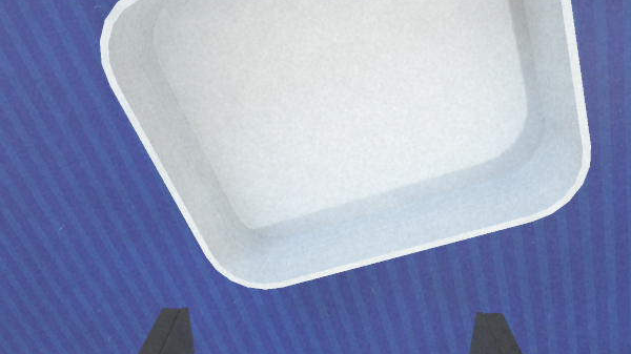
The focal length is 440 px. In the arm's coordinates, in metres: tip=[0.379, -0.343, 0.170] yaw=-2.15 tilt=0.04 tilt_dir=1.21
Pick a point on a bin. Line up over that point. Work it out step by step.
Bin: at (357, 89)
Where the gripper would land: (350, 84)
Gap right in the picture ≈ 0.005 m
Gap up in the picture ≈ -0.004 m
Picture right, in the arm's axes = (cos(yaw), sin(yaw)) = (cos(-2.15), sin(-2.15)) = (-0.547, -0.837)
Picture up, in the arm's axes = (-sin(yaw), cos(yaw)) = (0.837, -0.547)
Move = gap right × picture right + gap up × picture up = 0.005 × (-0.547, -0.837) + (-0.004) × (0.837, -0.547) = (-0.006, -0.002) m
Goal = tip + move = (0.379, -0.343) + (-0.006, -0.002) = (0.373, -0.345) m
Length of the move = √((-0.006)² + (-0.002)²) = 0.006 m
Lined up to begin with (within 0.02 m)? 0.006 < 0.02, so yes
